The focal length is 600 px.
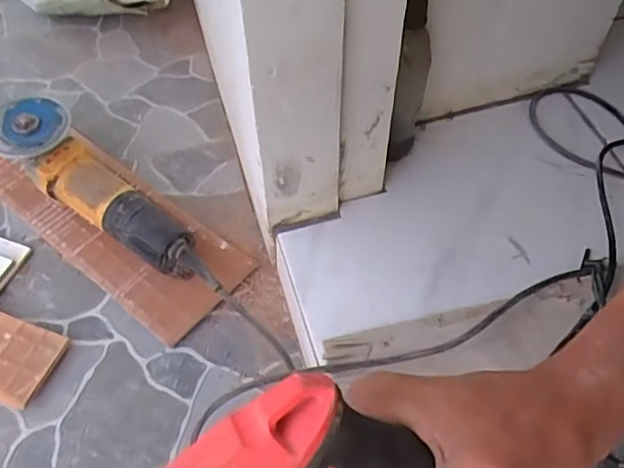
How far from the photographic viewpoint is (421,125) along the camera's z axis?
70.9 centimetres

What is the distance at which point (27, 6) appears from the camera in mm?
946

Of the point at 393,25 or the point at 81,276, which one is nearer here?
the point at 393,25

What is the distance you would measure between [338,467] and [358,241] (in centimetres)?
45.4

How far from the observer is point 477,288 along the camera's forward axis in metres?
0.58

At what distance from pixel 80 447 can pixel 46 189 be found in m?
0.29

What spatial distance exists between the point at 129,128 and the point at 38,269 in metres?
0.23

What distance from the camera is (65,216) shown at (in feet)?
2.39

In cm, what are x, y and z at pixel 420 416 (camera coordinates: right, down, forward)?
(3.9, 6.6, 21.6)

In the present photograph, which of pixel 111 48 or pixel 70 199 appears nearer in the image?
pixel 70 199

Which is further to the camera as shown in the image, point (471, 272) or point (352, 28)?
point (471, 272)

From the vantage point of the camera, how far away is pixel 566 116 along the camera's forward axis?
0.73 m

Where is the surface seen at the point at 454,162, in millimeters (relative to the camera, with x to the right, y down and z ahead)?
(164, -82, 687)

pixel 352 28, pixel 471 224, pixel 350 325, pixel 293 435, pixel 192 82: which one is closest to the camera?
pixel 293 435

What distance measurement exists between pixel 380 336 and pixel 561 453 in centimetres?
34.8

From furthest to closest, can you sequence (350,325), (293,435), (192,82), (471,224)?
(192,82) → (471,224) → (350,325) → (293,435)

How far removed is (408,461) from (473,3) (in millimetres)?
522

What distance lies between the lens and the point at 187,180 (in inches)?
30.34

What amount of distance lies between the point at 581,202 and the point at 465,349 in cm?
24.3

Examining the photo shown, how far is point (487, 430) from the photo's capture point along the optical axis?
0.673 feet

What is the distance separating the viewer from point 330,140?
21.57 inches

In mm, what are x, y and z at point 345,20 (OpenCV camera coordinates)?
(26, -163, 461)

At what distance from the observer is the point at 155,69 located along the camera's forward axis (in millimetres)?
884
